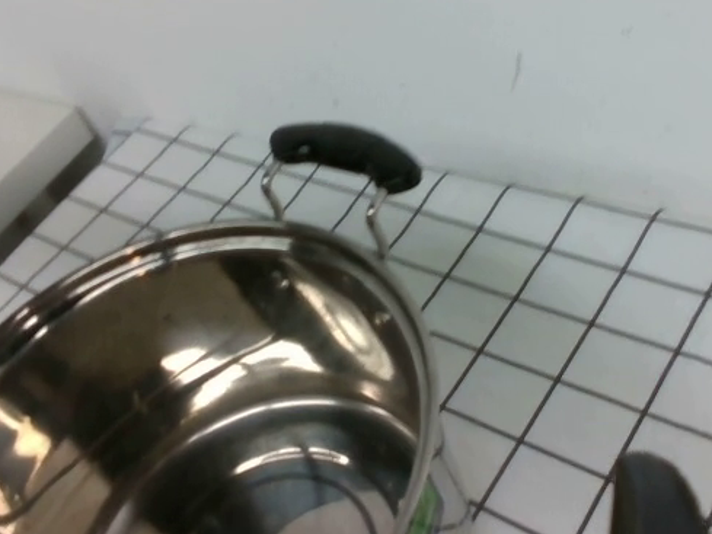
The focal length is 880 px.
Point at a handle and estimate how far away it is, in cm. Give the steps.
Position in the image: (339, 146)
Edges: (274, 132), (422, 174)
Size in pixels = √((422 - 274)² + (174 - 132)²) = 154 px
True size ≈ 6.7 cm
Depth = focal length × true size / size in pixels = 880 × 6.7 / 154 = 38.3 cm
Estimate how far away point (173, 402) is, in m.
0.423
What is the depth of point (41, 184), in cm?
73.9
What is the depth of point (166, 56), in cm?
61.8
